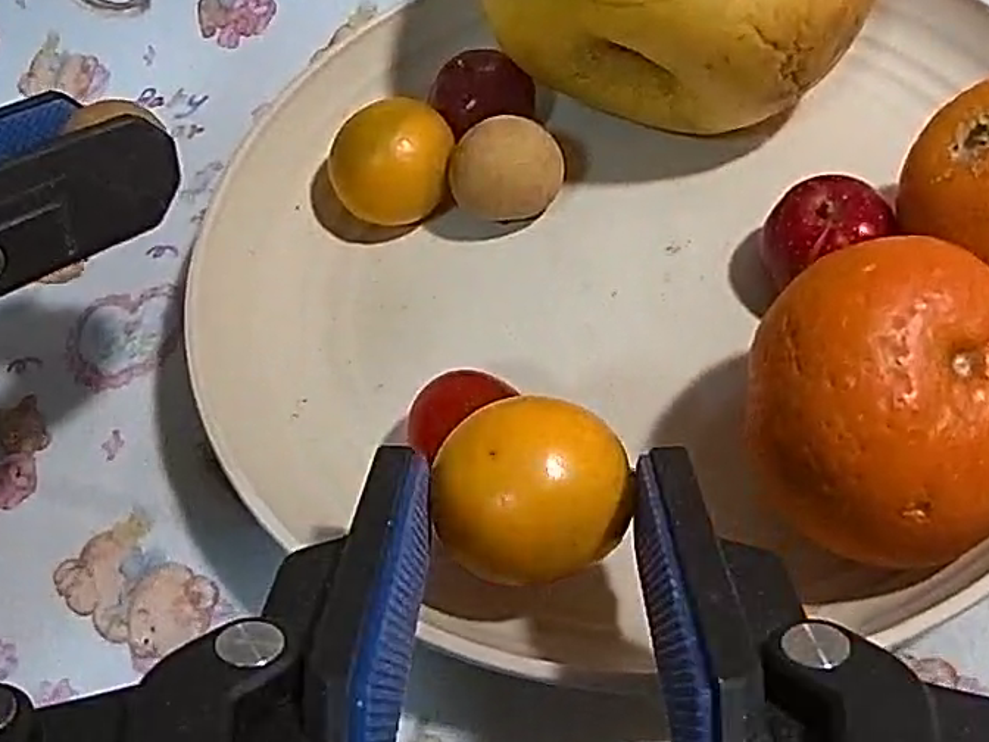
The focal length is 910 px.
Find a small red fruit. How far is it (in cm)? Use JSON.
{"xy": [827, 223], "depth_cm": 16.1}
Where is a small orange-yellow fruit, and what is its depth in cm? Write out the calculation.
Pixel: (529, 488)
Edge pixels: (532, 395), (532, 586)
Size in the image = 586 − 395 = 191 px
Actual size ≈ 2.6 cm
Distance from the camera = focal length × actual size / size in the image = 910 × 2.6 / 191 = 12.4 cm
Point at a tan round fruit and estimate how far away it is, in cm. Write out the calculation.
Pixel: (507, 164)
Edge pixels: (449, 165), (563, 173)
Size in the image = √((563 − 449)² + (173 − 165)²) = 114 px
Actual size ≈ 2.4 cm
Distance from the camera = focal length × actual size / size in the image = 910 × 2.4 / 114 = 19.2 cm
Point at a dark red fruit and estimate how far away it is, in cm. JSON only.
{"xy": [481, 87], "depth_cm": 21.2}
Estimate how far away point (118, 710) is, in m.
0.068
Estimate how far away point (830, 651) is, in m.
0.073
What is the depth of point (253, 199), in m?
0.199
